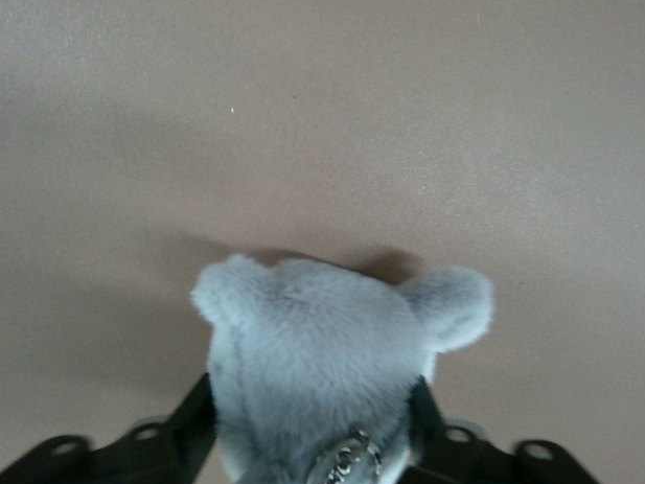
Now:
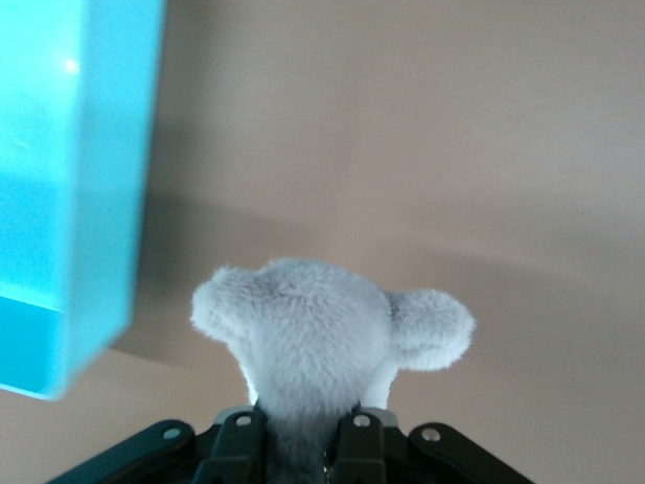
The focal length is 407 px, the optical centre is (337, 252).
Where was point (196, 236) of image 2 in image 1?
out of view
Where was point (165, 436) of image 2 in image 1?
on the gripper
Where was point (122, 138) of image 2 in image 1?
out of view
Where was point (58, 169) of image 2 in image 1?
out of view
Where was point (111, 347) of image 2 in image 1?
out of view
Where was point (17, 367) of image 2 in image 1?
out of view
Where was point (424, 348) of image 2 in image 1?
moved
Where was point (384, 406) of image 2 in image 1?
moved
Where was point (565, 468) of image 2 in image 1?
out of view
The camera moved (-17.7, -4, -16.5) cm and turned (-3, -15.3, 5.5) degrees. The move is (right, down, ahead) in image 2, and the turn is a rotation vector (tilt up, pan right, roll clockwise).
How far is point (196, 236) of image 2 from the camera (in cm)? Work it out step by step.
In image 1: out of view, so can't triangulate
Depth by eye: about 35.5 cm
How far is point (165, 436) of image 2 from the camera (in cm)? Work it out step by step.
In image 1: it moves with the camera, so can't triangulate
Depth by eye: about 10.8 cm
